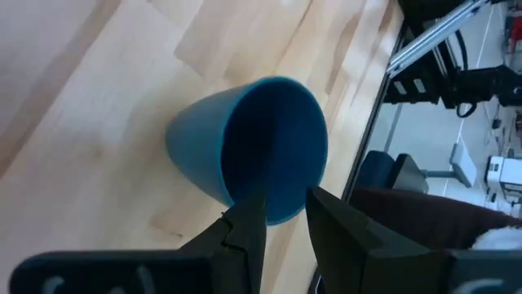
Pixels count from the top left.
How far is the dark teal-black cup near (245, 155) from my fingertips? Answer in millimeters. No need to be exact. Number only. 93
